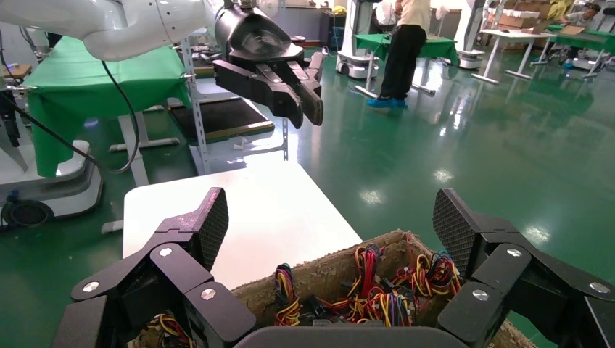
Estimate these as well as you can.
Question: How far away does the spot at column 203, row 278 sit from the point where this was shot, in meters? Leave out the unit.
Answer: 0.09

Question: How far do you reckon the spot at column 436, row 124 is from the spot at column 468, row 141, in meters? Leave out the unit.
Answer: 0.37

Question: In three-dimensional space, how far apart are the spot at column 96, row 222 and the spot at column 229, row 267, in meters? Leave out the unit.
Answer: 1.43

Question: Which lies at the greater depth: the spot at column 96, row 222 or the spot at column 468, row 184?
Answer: spot at column 468, row 184

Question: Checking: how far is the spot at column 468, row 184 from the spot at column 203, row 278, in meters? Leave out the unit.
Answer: 2.38

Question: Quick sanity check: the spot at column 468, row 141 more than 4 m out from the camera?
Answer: No

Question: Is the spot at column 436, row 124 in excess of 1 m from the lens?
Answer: Yes

